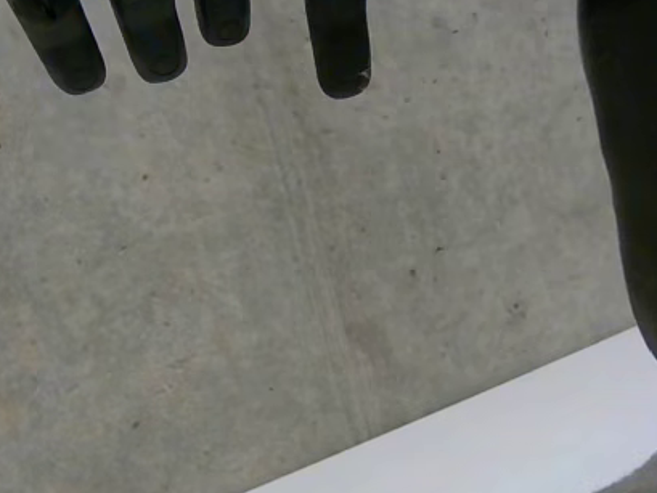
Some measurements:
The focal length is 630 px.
1. Which of these two is further from the camera: pixel (183, 456), pixel (608, 476)?
It's pixel (183, 456).
2. So how far away from us is pixel (206, 65) in this picture?
Close to 60.0 cm.
3. What's the distance from my viewpoint to pixel (420, 468)?
I'd say 56.5 cm.
4. 100 cm — is pixel (21, 238) closer than that to the camera? Return a boolean.
true
5. What depth would a depth sensor at the camera report for pixel (307, 215)?
The camera is 63.3 cm from pixel (307, 215).
